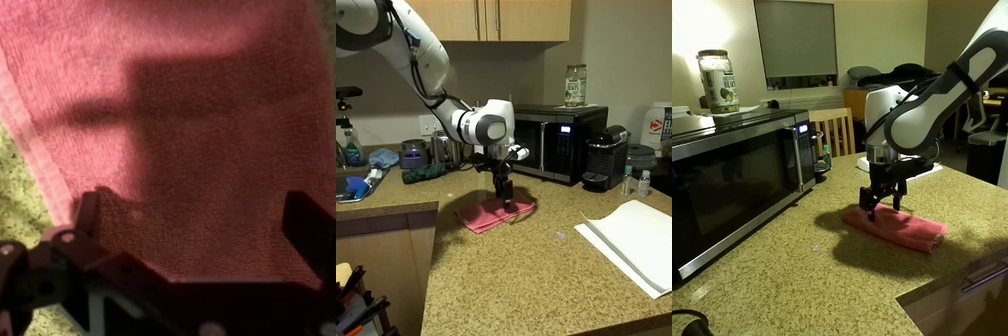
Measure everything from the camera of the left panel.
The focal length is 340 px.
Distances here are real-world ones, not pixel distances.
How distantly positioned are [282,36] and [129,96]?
2.87 inches

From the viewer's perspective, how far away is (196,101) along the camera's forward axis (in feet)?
0.538

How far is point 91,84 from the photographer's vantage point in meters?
0.157

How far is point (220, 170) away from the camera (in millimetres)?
174

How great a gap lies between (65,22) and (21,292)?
0.370ft

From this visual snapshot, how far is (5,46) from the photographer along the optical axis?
14.7cm

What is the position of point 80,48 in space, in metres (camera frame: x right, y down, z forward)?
(-0.040, -0.054, 0.152)

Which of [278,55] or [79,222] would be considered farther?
[278,55]

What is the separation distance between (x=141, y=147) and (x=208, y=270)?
0.077 meters

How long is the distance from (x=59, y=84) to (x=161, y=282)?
4.24 inches

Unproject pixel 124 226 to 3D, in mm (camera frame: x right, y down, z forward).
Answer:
(-23, 31, 177)

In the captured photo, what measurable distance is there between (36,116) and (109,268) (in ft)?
0.319

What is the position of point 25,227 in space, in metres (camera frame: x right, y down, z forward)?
(-0.079, 0.033, 0.182)

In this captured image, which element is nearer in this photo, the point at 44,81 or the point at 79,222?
the point at 79,222

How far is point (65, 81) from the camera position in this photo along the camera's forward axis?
0.509 ft

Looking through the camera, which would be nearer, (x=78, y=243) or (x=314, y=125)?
(x=78, y=243)

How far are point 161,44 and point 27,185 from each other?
98 millimetres

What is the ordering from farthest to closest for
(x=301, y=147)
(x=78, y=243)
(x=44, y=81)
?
1. (x=301, y=147)
2. (x=44, y=81)
3. (x=78, y=243)

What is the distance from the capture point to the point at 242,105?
168 millimetres

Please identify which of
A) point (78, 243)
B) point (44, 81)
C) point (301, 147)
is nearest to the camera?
point (78, 243)

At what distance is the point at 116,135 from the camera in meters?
0.165

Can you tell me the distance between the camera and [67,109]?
15.9 cm

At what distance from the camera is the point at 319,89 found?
16.9cm
